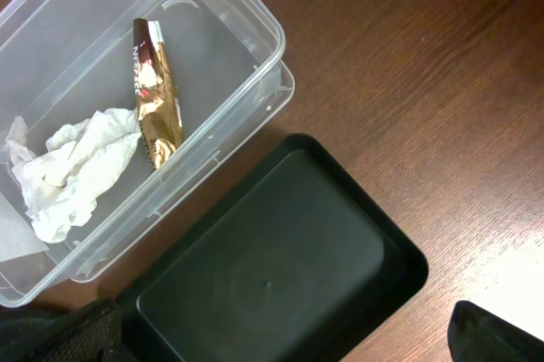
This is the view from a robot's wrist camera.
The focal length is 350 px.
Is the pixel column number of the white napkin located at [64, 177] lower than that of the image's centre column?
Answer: yes
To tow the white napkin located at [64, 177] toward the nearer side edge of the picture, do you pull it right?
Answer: no
